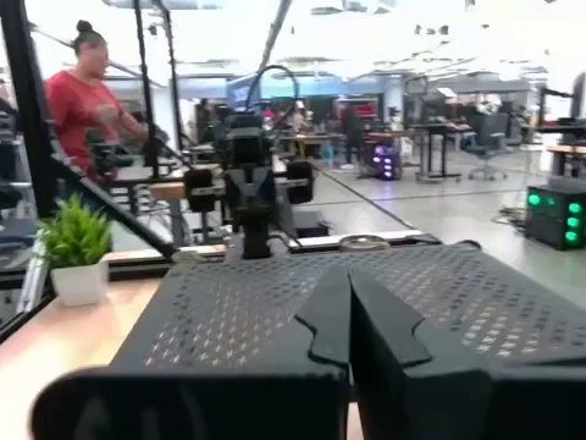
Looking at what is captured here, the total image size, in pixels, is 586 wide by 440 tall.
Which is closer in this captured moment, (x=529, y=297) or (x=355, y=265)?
(x=529, y=297)

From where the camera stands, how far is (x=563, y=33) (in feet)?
15.170

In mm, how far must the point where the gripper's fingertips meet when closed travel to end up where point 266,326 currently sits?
174

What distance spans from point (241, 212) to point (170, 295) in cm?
27.5

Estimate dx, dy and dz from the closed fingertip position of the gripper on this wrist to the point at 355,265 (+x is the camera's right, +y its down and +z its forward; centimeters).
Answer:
(4.6, 2.6, 27.6)

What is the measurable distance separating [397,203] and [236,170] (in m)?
4.552

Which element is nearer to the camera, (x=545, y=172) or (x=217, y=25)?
(x=545, y=172)

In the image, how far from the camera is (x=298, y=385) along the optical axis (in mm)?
34

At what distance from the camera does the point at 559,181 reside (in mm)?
3509

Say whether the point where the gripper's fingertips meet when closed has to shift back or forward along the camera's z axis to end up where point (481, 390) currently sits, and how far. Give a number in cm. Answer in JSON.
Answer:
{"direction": "back", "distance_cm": 7.0}

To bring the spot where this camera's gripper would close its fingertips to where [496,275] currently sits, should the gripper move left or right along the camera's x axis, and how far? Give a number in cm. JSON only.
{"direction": "right", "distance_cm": 16.4}

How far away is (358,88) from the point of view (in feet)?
18.521

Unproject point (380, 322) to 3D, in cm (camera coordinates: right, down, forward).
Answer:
(1.6, 1.9, 7.3)

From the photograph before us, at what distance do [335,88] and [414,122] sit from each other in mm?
1267

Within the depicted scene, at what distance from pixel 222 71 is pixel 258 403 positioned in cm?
544.1

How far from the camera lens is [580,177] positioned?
3499 mm

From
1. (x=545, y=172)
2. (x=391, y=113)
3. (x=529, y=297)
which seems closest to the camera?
(x=529, y=297)

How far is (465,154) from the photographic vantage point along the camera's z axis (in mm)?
6102

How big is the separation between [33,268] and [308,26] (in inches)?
215.85

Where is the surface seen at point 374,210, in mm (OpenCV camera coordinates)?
(976, -110, 4694)

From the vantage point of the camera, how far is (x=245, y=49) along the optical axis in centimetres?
508.7

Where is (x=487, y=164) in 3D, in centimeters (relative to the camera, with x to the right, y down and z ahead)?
(286.7, -81.8, 565.8)

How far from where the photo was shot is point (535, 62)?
5.150 meters

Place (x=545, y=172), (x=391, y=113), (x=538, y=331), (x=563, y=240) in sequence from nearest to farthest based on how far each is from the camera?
(x=538, y=331) → (x=563, y=240) → (x=545, y=172) → (x=391, y=113)

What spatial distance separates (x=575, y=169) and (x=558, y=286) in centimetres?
159.7

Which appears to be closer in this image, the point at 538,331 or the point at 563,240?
the point at 538,331

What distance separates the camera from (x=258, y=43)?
5.110 metres
